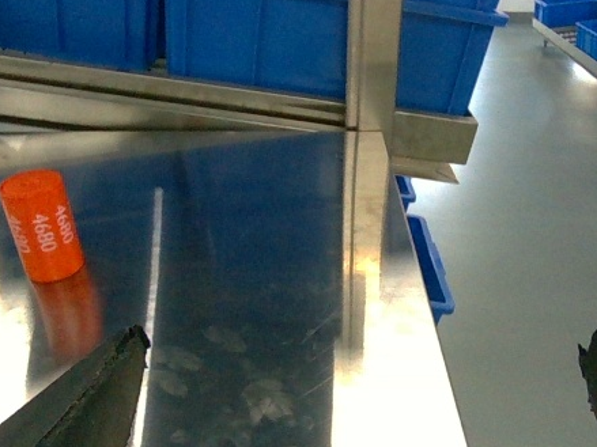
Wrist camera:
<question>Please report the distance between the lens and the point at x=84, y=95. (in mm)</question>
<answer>Around 749 mm.</answer>
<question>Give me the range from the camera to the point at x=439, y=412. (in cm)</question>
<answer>33.7 cm from the camera.</answer>
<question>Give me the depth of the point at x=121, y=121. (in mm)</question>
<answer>Somewhere near 757 mm.</answer>
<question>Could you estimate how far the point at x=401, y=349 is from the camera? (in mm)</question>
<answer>It's 385 mm away.</answer>
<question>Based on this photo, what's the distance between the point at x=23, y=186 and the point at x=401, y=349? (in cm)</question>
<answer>It's about 31.4 cm.</answer>
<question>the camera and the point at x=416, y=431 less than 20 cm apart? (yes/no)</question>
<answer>No</answer>
